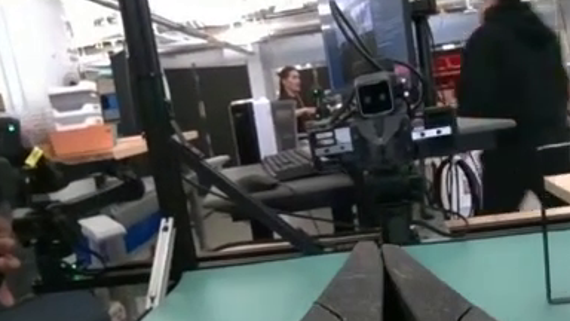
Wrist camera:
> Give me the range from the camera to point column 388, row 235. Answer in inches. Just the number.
30.7
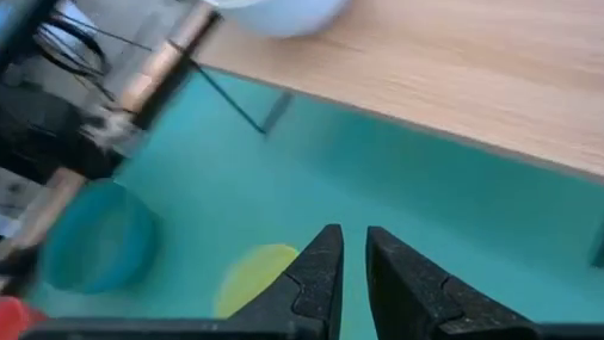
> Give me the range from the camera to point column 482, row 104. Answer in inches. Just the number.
9.8
